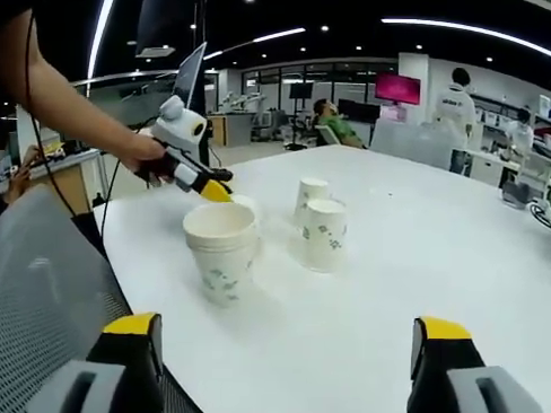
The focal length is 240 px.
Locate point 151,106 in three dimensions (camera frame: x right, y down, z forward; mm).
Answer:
(-2967, -2364, 4769)

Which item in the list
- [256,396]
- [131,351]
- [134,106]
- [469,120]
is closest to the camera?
[131,351]

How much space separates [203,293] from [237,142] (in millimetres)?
4962

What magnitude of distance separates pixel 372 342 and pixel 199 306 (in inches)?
7.57

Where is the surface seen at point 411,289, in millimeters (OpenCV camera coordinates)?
(179, 111, 264)

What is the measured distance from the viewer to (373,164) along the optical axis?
915 mm

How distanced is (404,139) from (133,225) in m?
1.221

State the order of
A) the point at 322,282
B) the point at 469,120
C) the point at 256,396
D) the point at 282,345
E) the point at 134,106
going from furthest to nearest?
the point at 134,106, the point at 469,120, the point at 322,282, the point at 282,345, the point at 256,396

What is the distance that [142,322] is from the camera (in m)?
0.088

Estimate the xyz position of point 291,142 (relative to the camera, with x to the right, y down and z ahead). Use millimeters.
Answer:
(337, -1334, 4856)

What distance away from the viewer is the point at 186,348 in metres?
0.192

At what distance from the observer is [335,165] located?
33.55 inches

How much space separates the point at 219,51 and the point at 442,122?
4.945m

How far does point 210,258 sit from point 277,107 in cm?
555.1

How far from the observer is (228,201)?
1.135 feet

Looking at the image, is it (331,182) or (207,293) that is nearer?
(207,293)

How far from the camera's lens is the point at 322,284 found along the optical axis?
285mm

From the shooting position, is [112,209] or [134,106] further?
[134,106]

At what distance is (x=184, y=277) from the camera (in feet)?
0.961

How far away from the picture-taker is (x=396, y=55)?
13.344ft

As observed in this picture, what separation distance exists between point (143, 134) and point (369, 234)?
42.4cm

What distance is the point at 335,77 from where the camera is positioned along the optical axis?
4837mm

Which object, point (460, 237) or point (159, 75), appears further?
point (159, 75)
